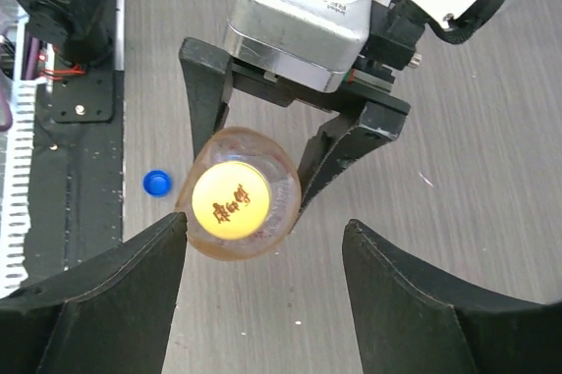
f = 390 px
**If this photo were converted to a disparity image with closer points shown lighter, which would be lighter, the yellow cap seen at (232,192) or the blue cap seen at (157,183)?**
The yellow cap

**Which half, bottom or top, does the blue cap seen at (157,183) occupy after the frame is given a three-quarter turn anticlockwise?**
Top

